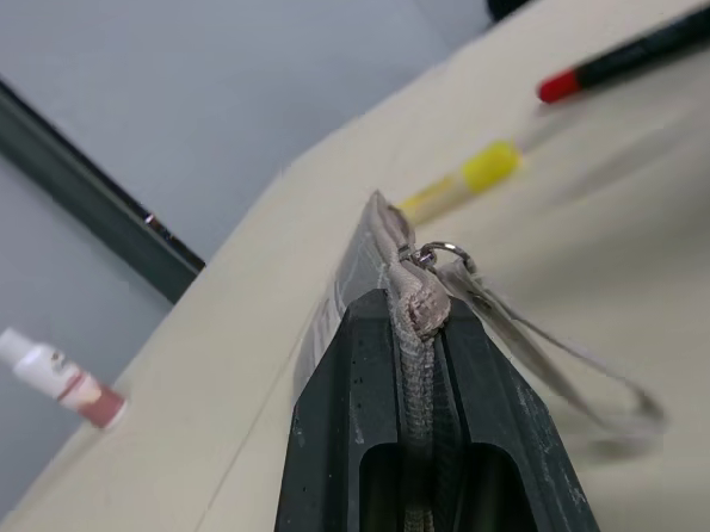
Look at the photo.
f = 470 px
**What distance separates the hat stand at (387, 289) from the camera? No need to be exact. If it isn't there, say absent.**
absent

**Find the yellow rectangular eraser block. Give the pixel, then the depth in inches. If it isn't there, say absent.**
absent

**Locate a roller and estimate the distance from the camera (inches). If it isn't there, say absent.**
absent

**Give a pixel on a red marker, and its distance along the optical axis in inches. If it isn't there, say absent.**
(639, 55), 11 in

